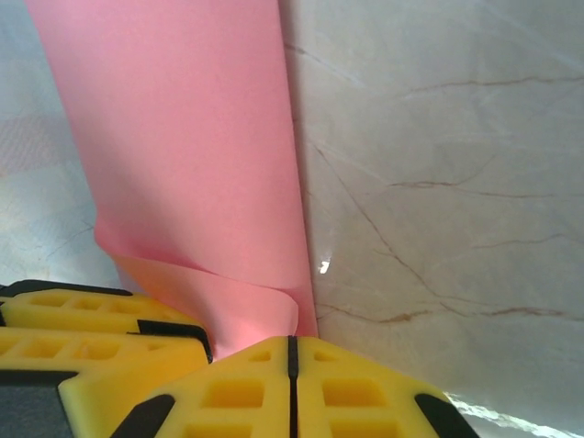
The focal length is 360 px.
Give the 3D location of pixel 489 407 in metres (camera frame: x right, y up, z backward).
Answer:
(0.043, -0.040, -0.077)

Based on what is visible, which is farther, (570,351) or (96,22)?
(96,22)

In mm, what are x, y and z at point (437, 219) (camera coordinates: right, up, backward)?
(27, 0, -68)

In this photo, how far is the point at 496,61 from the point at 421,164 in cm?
2.0

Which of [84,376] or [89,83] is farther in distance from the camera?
[89,83]

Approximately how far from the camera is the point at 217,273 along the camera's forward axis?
107 mm

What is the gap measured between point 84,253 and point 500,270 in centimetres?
16.1

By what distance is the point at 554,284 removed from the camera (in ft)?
0.202

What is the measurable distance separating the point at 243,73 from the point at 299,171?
24mm

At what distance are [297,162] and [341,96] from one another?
17mm

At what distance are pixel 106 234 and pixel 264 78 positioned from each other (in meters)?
0.099

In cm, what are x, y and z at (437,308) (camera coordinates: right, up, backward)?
(3.0, -1.9, -7.5)

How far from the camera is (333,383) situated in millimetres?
69

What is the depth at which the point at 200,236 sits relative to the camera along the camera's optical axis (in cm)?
10.6

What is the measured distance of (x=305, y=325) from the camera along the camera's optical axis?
0.097m

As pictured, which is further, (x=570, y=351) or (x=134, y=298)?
(x=134, y=298)

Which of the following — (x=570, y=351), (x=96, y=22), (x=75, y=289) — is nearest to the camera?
(x=570, y=351)

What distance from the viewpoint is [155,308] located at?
0.124 metres

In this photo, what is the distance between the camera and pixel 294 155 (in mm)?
80

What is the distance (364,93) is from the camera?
6.7cm

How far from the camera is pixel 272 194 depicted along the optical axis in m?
0.087

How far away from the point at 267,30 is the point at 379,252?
0.166 feet

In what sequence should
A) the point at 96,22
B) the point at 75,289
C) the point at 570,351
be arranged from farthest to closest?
the point at 75,289
the point at 96,22
the point at 570,351
